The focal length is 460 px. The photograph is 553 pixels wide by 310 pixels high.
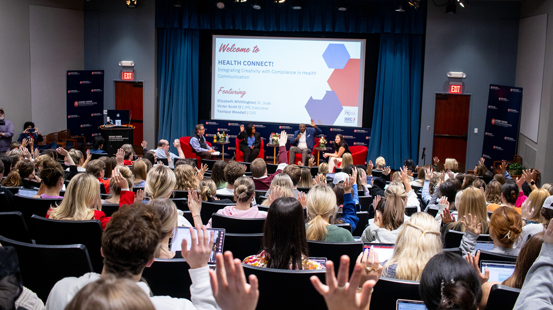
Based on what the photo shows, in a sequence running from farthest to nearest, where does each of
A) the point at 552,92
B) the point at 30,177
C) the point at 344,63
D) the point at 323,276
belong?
the point at 344,63
the point at 552,92
the point at 30,177
the point at 323,276

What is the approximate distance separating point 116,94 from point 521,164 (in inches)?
385

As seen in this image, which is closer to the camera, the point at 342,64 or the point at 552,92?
the point at 552,92

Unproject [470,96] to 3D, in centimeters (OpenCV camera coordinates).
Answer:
(450, -136, 1074)

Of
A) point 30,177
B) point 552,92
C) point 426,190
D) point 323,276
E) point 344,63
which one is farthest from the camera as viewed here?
point 344,63

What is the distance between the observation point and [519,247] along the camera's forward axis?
301 cm

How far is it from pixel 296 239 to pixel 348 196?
5.07 ft

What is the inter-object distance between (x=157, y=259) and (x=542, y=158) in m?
8.16

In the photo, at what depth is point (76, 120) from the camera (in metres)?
11.3

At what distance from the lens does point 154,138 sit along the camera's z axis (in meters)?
12.0

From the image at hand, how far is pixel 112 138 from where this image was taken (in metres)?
10.5

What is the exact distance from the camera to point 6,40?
31.8 feet

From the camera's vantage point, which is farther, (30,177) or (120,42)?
(120,42)

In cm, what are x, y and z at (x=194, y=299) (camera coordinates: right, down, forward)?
(-27, 46, 149)

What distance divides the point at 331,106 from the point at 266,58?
202 centimetres

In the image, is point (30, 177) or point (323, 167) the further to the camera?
point (323, 167)

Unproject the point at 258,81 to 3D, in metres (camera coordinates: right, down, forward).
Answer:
(-0.45, -1.83, 11.60)

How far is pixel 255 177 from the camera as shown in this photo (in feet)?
18.5

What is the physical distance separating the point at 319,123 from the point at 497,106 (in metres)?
4.00

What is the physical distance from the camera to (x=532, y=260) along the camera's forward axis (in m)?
2.04

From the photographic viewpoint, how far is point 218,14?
11.2 meters

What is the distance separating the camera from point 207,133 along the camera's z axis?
459 inches

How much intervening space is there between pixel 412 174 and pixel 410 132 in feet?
12.5
